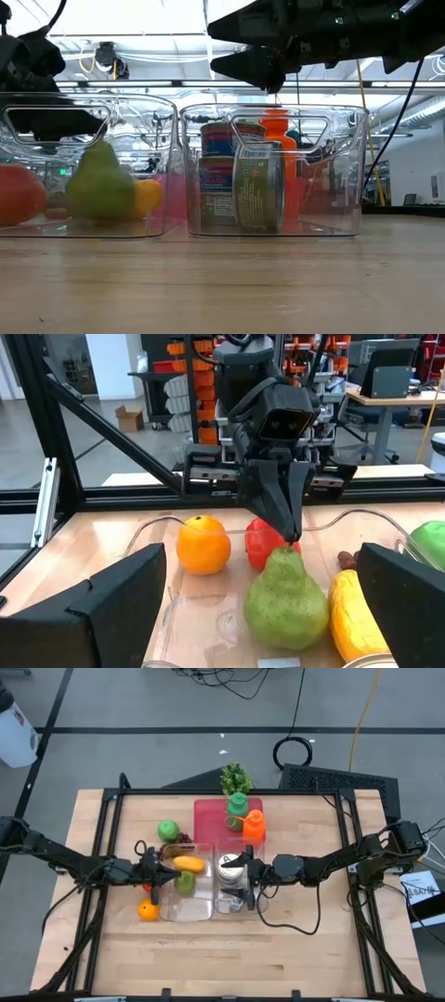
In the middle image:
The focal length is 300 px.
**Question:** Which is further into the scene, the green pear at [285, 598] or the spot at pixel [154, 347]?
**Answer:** the spot at pixel [154, 347]

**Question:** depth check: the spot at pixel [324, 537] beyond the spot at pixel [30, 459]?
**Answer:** nope

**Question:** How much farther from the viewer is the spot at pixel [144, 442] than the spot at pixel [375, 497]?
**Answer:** 112.2 inches

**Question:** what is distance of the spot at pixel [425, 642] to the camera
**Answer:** 2.8 inches

